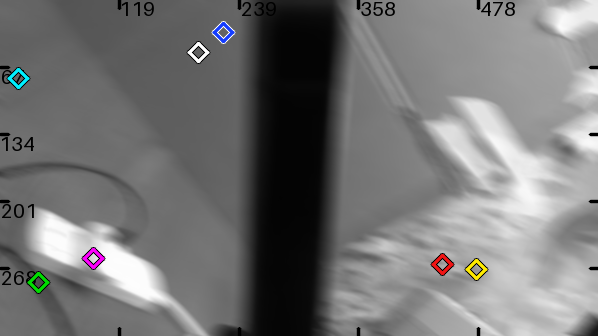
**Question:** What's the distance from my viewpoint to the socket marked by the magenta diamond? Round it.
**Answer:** 0.54 meters

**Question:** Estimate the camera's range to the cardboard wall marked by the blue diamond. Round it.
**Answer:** 0.91 meters

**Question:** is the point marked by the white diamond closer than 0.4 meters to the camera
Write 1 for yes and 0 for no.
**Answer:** 0

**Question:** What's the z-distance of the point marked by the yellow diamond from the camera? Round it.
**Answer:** 1.17 meters

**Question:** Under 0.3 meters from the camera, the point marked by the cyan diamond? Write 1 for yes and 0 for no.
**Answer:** 0

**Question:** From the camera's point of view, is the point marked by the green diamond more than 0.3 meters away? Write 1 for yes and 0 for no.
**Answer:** 1

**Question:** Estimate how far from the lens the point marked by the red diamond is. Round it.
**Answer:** 1.16 meters

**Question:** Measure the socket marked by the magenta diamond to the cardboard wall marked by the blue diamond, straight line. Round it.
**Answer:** 0.51 meters

